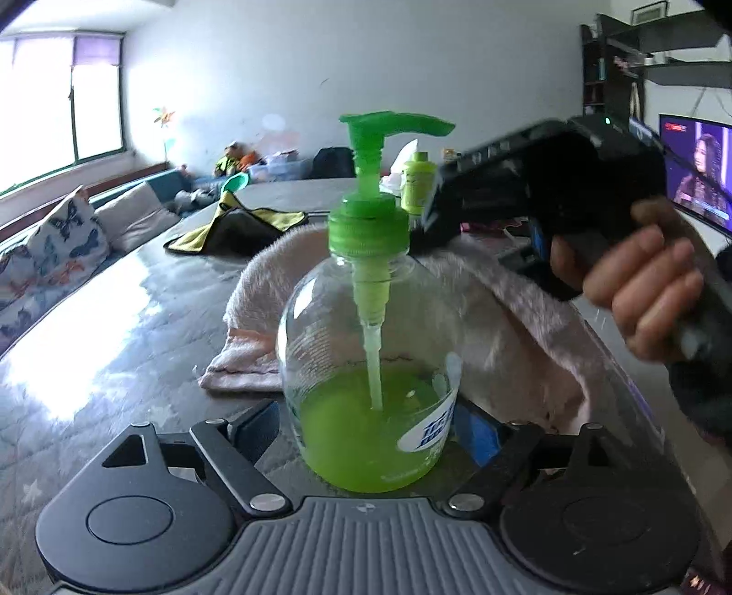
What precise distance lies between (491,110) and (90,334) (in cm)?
263.0

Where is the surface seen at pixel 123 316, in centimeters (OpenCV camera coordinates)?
(-27.4, -0.8, 31.3)

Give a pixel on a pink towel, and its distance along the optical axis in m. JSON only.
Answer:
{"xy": [503, 311], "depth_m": 0.172}

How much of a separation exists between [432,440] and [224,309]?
0.261m

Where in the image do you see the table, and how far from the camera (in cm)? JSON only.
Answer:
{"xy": [115, 343], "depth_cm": 26.9}

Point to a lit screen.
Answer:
(688, 146)

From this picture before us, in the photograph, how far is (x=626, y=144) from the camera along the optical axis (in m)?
0.127

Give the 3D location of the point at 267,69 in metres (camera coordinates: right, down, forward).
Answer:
(-0.752, -1.922, 1.970)

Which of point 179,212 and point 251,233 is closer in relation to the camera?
point 251,233

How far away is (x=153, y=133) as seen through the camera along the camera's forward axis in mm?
2248

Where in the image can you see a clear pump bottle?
(366,330)

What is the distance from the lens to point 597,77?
1565 millimetres

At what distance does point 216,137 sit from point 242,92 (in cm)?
43.2

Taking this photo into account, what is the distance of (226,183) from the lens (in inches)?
87.33

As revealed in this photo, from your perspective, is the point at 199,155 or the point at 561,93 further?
the point at 199,155

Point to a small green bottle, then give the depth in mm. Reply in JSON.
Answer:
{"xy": [418, 183], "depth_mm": 564}

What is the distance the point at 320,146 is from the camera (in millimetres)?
2299

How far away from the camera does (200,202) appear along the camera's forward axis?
86.70 inches

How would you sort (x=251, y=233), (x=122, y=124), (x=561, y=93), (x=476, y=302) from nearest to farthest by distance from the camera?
(x=476, y=302) < (x=251, y=233) < (x=561, y=93) < (x=122, y=124)

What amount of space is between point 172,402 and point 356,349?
0.173m

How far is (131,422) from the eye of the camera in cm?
18.9

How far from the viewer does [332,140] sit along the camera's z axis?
89.27 inches
